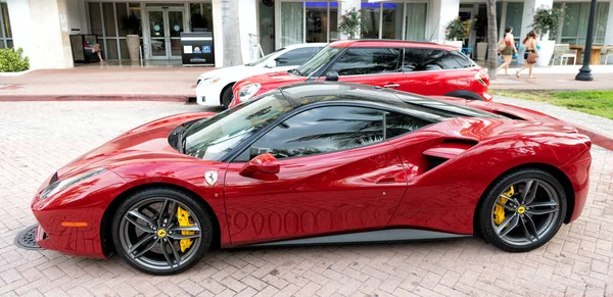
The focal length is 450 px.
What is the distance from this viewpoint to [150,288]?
10.6 feet

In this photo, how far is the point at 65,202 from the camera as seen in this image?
3197 millimetres

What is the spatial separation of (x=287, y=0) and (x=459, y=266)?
18.7 meters

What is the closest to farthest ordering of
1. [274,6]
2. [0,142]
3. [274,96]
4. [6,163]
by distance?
[274,96] < [6,163] < [0,142] < [274,6]

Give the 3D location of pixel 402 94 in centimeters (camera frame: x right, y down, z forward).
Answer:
(89, -51, 423)

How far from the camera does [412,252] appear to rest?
3.76m

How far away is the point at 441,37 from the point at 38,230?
18.9 meters

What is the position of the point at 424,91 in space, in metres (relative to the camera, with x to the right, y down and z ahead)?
(1.99, -0.97, 7.66)

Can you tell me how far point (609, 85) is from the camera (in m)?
14.4

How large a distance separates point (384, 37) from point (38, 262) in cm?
2017

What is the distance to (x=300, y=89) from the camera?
4195mm

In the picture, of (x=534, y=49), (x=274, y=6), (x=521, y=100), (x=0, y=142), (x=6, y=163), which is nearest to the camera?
(x=6, y=163)

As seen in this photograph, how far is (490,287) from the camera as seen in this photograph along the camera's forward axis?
325 centimetres

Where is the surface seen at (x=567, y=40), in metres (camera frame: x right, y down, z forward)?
(13.54, -5.62, 23.50)

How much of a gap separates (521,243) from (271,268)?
6.71 feet

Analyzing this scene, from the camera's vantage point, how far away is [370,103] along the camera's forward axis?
3.64 metres

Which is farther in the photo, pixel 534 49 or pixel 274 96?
pixel 534 49

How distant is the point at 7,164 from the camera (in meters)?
6.10

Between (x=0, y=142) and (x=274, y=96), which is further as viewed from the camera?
(x=0, y=142)

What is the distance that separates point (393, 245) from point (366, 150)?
984mm

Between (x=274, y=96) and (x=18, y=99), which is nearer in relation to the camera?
(x=274, y=96)

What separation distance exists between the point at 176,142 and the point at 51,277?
4.57 feet

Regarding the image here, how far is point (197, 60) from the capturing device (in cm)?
1988
